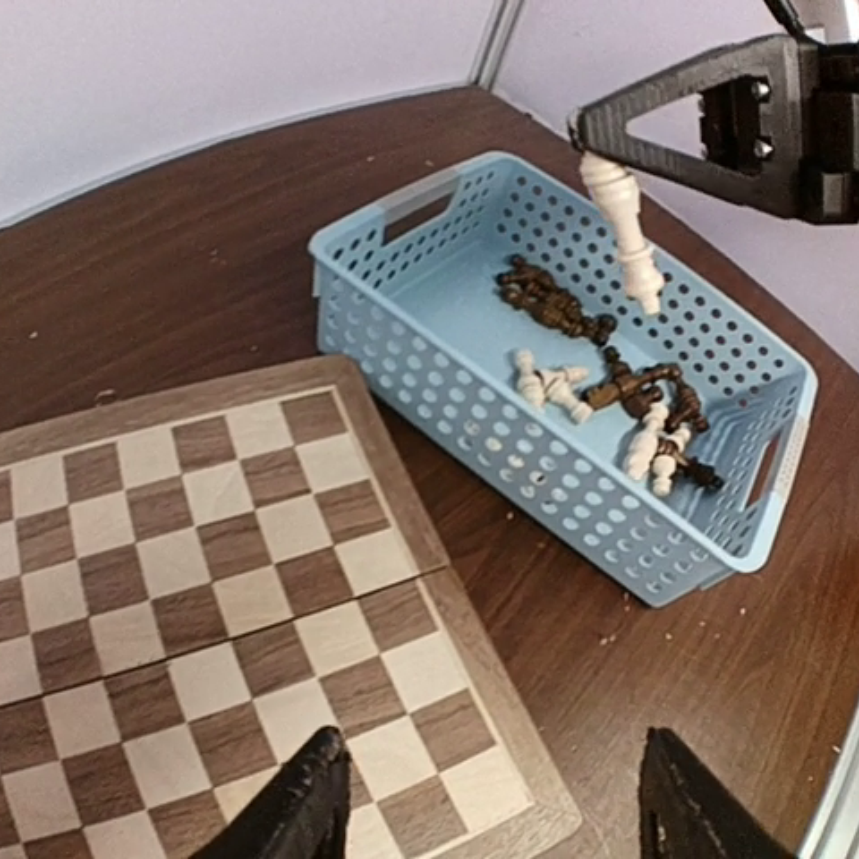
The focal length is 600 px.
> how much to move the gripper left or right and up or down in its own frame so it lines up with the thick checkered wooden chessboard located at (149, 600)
left by 15.5 centimetres, down by 7.3 centimetres
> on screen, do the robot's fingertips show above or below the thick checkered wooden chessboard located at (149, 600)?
below
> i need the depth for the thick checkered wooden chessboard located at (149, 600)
roughly 23.4 centimetres
